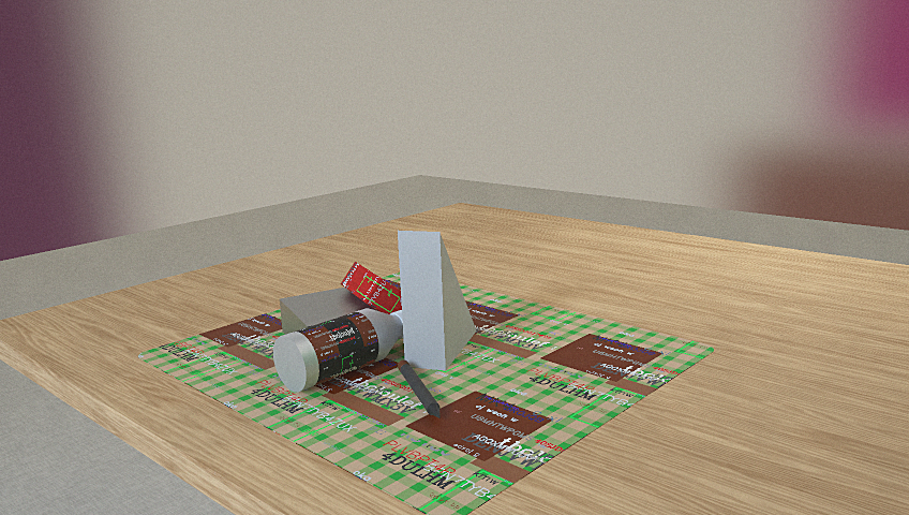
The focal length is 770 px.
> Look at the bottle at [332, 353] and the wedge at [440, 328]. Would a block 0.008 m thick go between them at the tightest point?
no
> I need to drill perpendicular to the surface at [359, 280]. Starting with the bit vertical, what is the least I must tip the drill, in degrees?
50 degrees
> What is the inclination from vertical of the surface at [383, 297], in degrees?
0 degrees
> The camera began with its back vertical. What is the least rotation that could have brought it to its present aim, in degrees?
15 degrees
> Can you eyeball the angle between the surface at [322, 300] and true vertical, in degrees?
90 degrees
